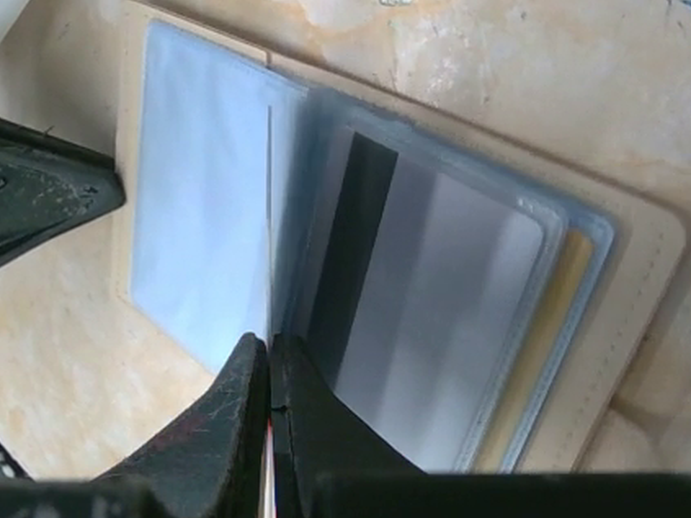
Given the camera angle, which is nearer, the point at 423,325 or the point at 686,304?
the point at 686,304

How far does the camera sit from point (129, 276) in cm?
24.1

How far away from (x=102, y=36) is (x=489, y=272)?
0.496 ft

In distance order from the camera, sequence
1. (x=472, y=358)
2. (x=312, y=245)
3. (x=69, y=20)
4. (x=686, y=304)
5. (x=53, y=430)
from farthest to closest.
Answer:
1. (x=53, y=430)
2. (x=69, y=20)
3. (x=312, y=245)
4. (x=472, y=358)
5. (x=686, y=304)

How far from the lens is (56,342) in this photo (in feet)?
0.976

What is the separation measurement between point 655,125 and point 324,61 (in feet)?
0.251

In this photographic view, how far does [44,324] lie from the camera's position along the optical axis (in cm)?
30.1

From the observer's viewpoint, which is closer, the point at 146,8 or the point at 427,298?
the point at 427,298

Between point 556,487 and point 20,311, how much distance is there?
32.1 centimetres

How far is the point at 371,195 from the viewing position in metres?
0.164

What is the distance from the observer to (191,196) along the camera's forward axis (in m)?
0.206

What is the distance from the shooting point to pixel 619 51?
127 millimetres

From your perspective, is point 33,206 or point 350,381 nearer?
point 350,381

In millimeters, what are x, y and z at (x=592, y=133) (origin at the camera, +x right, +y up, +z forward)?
(45, 23, 133)

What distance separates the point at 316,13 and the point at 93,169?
0.301 ft

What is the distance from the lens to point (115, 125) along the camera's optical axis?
9.06 inches

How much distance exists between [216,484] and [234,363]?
0.051m

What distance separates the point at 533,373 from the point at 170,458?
0.295ft

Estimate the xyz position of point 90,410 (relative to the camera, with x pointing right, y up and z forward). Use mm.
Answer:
(-107, -64, 291)

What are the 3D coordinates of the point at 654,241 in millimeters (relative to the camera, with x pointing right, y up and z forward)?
(55, 3, 131)

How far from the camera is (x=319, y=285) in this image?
0.182m

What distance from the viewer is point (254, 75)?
178mm

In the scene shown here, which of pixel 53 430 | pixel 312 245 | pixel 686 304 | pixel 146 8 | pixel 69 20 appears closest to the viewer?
pixel 686 304
